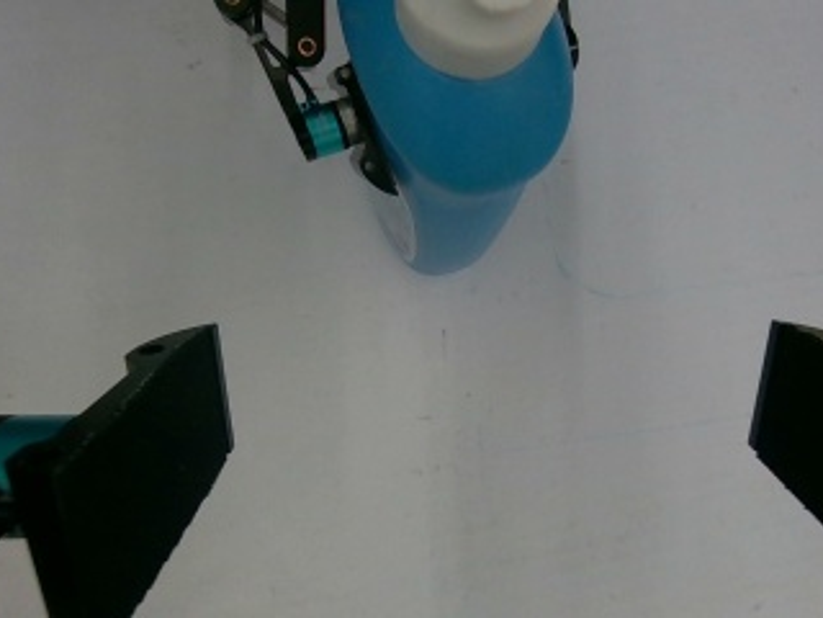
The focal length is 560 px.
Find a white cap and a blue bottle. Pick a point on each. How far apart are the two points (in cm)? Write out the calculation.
White cap: at (471, 37), depth ≈ 11.4 cm
Blue bottle: at (469, 132), depth ≈ 13.0 cm
Difference in the image plane ≈ 1.4 cm
Depth difference = 13.0 − 11.4 = 1.6 cm
Straight-line distance = √(difference in the image plane² + depth difference²) = √(1.4² + 1.6²) = 2.1 cm
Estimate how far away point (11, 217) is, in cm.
28.1
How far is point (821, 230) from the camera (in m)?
0.31
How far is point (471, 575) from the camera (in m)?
0.28
